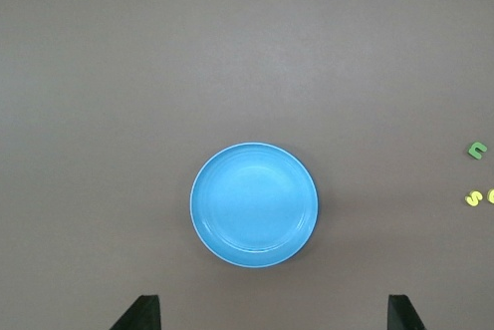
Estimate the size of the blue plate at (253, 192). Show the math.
Real span ≈ 19.7 cm
Edges: (190, 204), (317, 204)
Span in the image = 317 - 190 = 127 px
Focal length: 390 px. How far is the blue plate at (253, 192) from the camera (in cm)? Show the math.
Depth = focal length · real span / span in the image = 390 · 19.7 / 127 = 60.5 cm
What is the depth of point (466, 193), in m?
0.62
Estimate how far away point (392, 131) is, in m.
0.61
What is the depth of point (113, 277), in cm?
63.3
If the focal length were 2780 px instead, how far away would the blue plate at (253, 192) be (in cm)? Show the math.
Depth = focal length · real span / span in the image = 2780 · 19.7 / 127 = 431.2 cm
